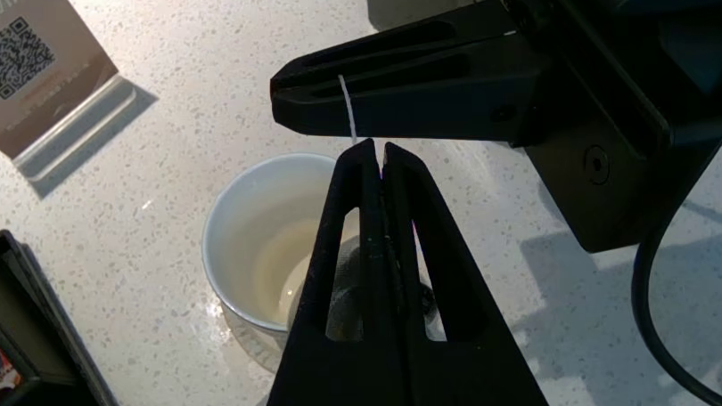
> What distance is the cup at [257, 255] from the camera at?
around 32.0 cm
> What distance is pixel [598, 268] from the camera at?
around 37.1 cm
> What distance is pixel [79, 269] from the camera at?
around 37.5 cm
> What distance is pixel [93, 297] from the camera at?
around 36.8 cm
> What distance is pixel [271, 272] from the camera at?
around 34.0 cm
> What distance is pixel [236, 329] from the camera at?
around 35.5 cm
